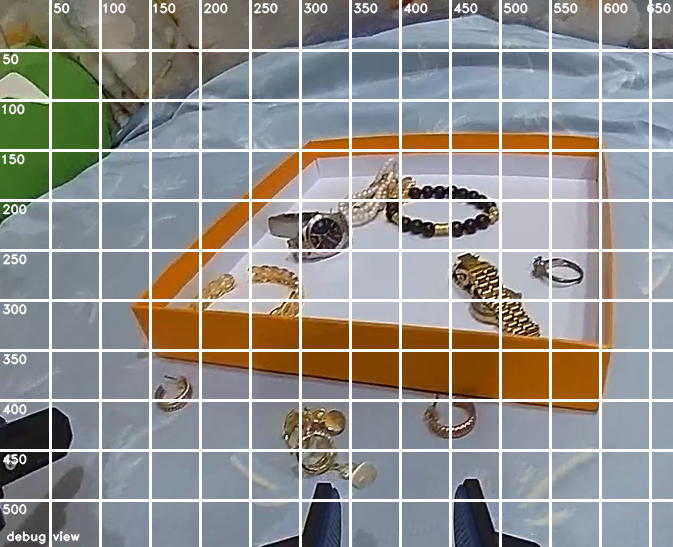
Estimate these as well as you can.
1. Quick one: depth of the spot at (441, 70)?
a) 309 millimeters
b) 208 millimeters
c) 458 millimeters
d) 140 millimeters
c
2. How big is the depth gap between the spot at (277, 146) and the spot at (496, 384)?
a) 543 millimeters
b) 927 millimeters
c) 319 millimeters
c
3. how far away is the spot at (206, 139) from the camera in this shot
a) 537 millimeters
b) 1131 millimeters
a
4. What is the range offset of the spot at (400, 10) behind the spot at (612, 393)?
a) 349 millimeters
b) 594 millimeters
a
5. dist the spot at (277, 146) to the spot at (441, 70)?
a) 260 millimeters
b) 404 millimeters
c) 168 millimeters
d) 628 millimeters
c
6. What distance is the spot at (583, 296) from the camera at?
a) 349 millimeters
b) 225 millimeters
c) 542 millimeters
b
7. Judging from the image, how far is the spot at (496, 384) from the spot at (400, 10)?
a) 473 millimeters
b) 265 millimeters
a
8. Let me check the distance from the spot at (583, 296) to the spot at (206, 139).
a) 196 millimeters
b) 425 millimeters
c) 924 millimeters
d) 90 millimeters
b
